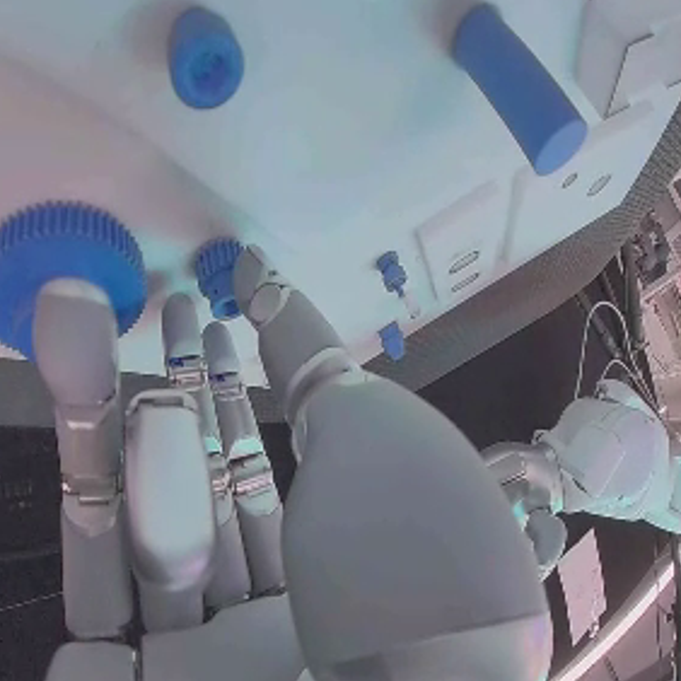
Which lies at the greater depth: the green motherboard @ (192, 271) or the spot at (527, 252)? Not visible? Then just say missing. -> missing
If you measured from the camera, would the spot at (435, 223) or the spot at (411, 365) be closer? -> The spot at (435, 223).
